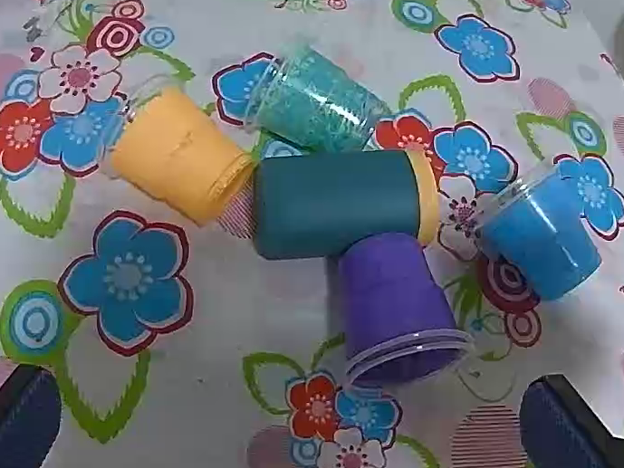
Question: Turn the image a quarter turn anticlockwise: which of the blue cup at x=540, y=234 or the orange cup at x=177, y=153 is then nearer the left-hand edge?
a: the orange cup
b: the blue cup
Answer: a

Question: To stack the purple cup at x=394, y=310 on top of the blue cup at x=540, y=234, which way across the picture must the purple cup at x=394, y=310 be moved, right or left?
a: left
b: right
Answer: b

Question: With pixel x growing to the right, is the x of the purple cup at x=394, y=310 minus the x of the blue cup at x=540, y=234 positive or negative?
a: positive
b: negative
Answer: b

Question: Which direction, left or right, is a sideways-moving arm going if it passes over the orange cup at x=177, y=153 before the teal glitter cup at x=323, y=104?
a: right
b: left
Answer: a

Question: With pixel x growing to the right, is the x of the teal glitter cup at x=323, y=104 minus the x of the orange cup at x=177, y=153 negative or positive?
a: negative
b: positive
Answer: b

